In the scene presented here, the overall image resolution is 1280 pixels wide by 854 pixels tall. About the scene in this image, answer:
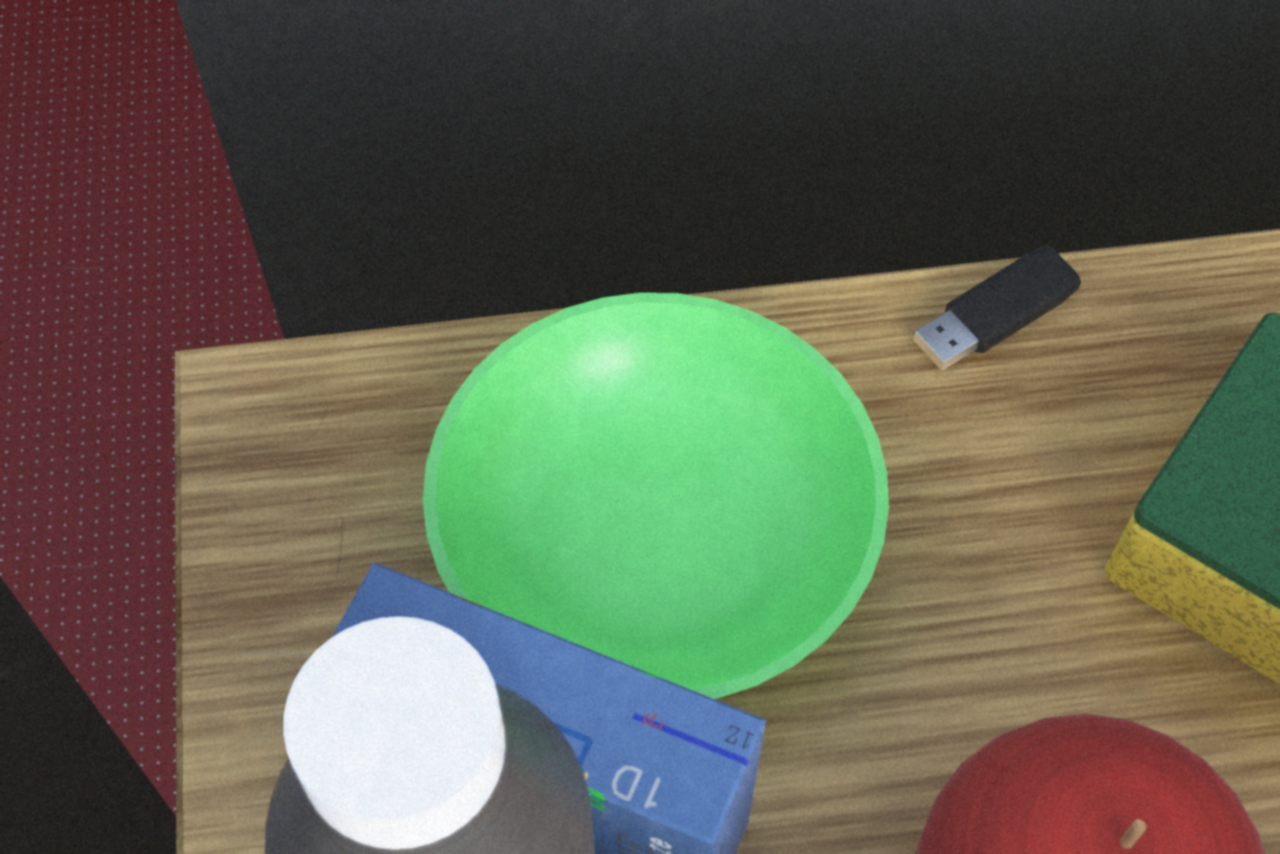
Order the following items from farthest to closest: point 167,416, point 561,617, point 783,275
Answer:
point 167,416, point 783,275, point 561,617

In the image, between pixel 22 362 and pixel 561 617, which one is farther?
pixel 22 362

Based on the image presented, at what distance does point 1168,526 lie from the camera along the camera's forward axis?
1.341 feet

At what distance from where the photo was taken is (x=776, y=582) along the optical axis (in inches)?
17.16

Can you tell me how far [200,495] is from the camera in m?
0.455

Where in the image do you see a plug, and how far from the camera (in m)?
(999, 307), 0.473 m

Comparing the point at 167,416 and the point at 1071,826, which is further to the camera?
the point at 167,416

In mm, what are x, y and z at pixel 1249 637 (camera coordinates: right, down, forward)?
(143, 49, 420)

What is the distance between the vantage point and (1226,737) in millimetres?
422

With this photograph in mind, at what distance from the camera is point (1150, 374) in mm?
472

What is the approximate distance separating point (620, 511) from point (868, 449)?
0.211ft

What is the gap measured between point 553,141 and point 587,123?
0.016 meters

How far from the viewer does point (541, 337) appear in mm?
448

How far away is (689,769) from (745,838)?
70mm

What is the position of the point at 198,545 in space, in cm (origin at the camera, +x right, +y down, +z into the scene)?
(-11.0, 3.0, 44.8)

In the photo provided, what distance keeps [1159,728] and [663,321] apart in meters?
0.156

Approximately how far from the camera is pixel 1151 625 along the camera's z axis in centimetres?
43.7

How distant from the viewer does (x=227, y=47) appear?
62.7 cm
